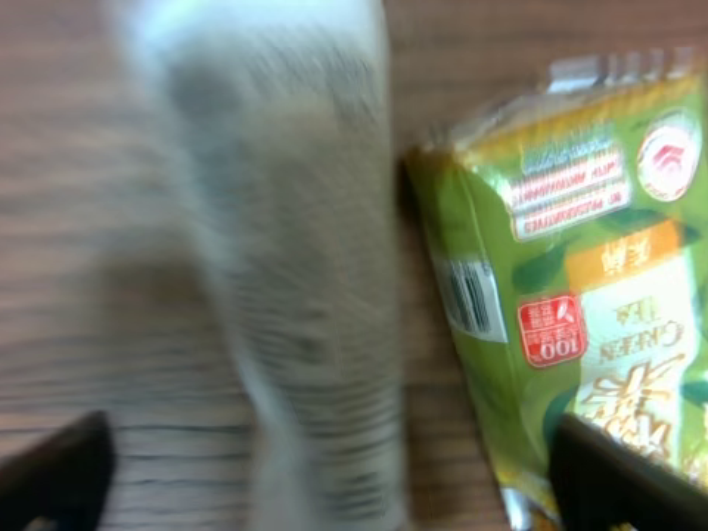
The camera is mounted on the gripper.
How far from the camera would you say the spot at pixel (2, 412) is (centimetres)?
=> 12.9 cm
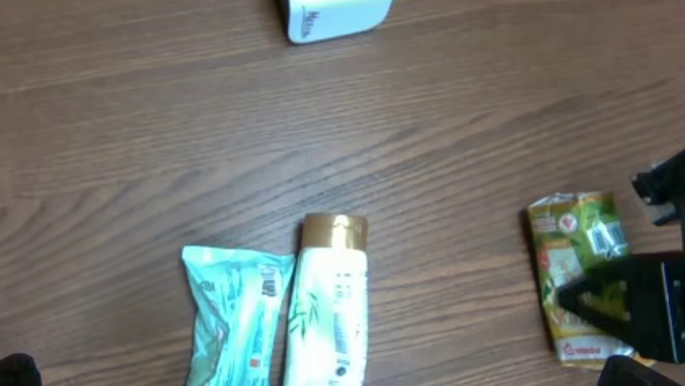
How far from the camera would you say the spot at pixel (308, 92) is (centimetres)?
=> 44.9 cm
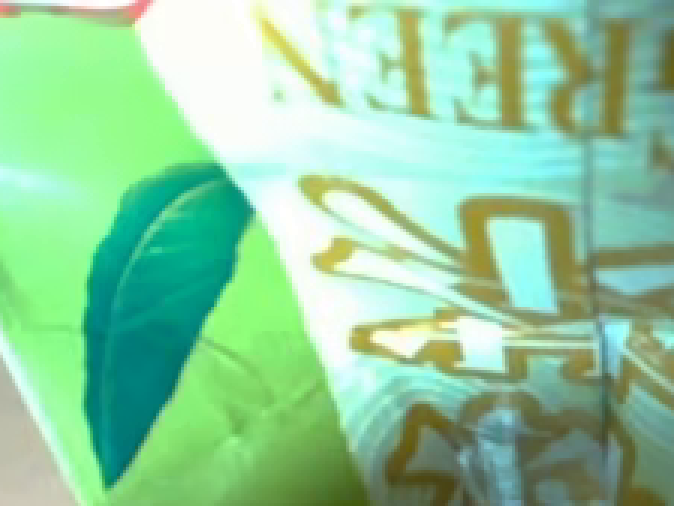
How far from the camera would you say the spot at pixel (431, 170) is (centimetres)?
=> 4.5 cm
